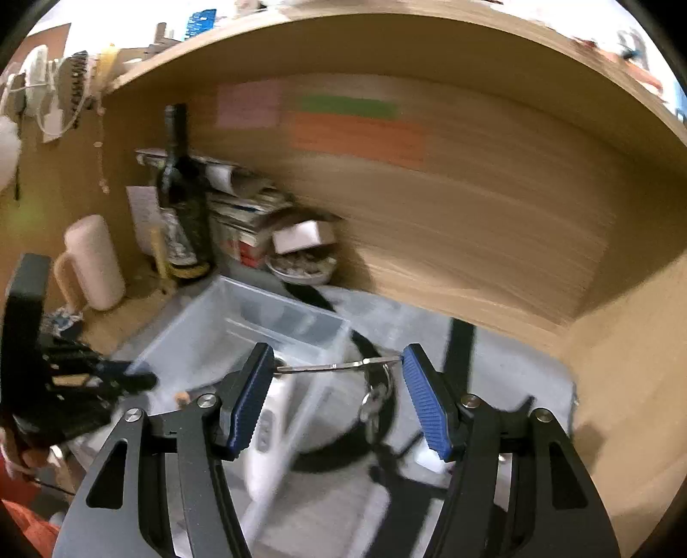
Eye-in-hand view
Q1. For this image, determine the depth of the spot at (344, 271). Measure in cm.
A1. 45.7 centimeters or so.

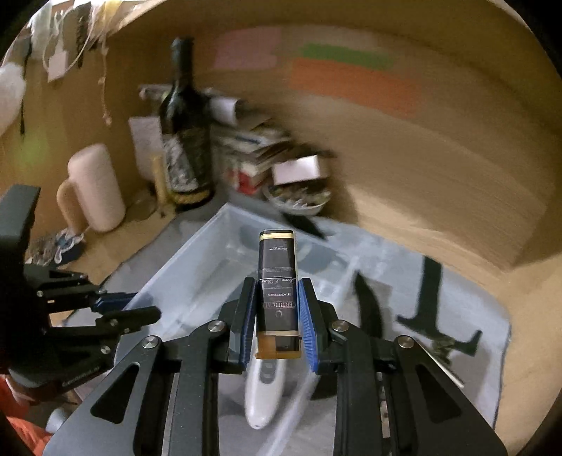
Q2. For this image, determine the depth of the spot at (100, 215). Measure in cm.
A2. 28.9 centimeters or so.

